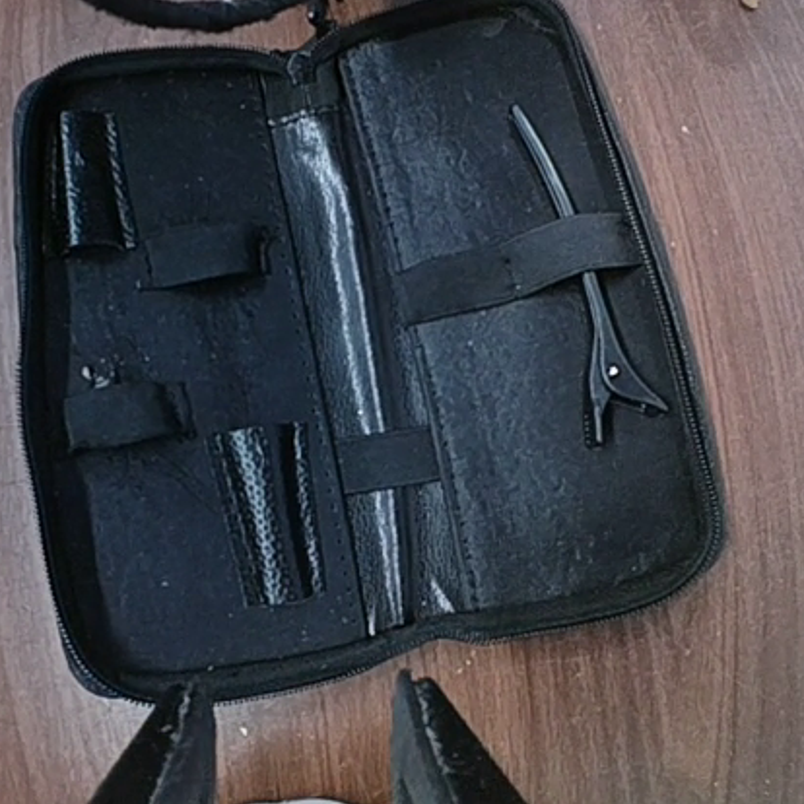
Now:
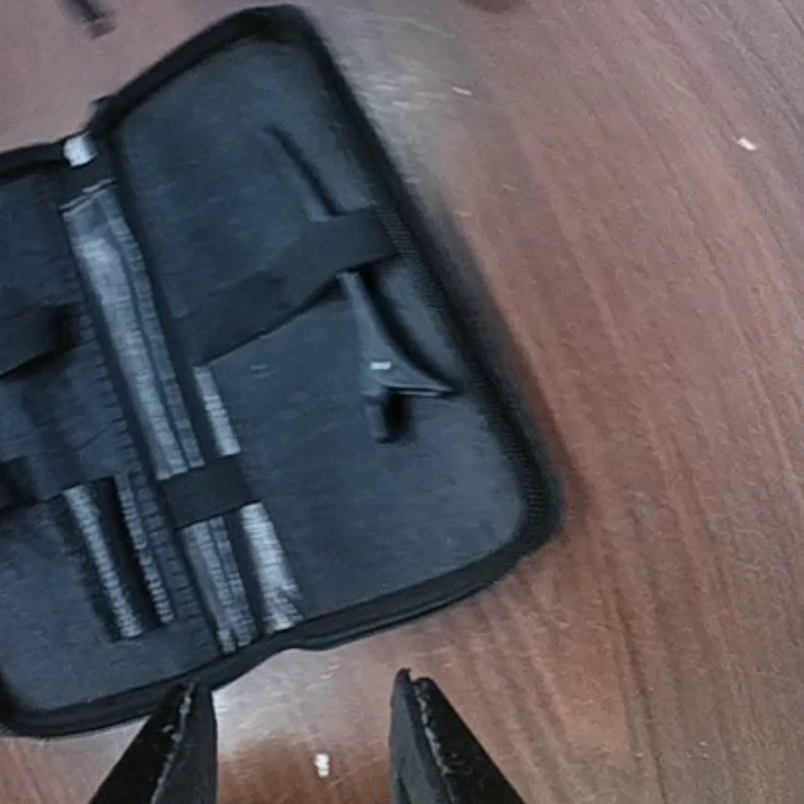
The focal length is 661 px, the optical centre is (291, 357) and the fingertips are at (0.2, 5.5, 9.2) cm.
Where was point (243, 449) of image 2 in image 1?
[438, 423]
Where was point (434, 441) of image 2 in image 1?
[633, 455]
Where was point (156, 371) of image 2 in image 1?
[352, 322]
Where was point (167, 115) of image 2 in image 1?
[406, 63]
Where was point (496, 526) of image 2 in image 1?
[671, 548]
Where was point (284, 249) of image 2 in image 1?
[519, 232]
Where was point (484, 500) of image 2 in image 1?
[666, 520]
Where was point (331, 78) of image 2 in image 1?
[588, 78]
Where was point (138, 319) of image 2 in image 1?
[342, 262]
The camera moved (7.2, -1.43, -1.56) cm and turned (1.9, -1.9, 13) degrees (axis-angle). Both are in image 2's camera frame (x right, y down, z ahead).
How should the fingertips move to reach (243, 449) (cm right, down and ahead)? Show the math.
Match in image 1: (438, 423)
Lens distortion: small
With the camera's turn undone = (438, 423) rotated by (-1.9, 1.9, -13) degrees = (475, 408)
Parallax in x = 475 - 243 = 232 px
Pixels from centre = 475 - 291 = 184 px
Depth = (focal length × move right - pixels from centre × move ahead) / parallax = (661 × 7.2 - 184 × (-1.56)) / 232 = (4759.2 - (-287.04)) / 232 = 5046.24 / 232 = 21.8 cm
Right of the camera = (x - centre x) × depth / focal length = (243 - 291) × 21.8 / 661 = -1.6 cm
Down from the camera = (y - centre y) × depth / focal length = (449 - 357) × 21.8 / 661 = 3.0 cm
From the fingertips = (right, down, depth) - fingertips = (-1.6, 3.0, 21.8) - (0.2, 5.5, 9.2) = (-1.8, -2.5, 12.6) cm
Is that point where the fingertips would close? no
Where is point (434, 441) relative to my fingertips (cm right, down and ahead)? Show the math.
Match in image 1: (633, 455)
Lens distortion: too large to triangulate
Depth by eye ≈ 19.5 cm
Right of the camera = (x - centre x) × depth / focal length = (434 - 291) × 19.5 / 661 = 4.2 cm
Down from the camera = (y - centre y) × depth / focal length = (441 - 357) × 19.5 / 661 = 2.5 cm
From the fingertips = (right, down, depth) - fingertips = (4.2, 2.5, 19.5) - (0.2, 5.5, 9.2) = (4.0, -3.0, 10.3) cm
Is that point where the fingertips would close? no
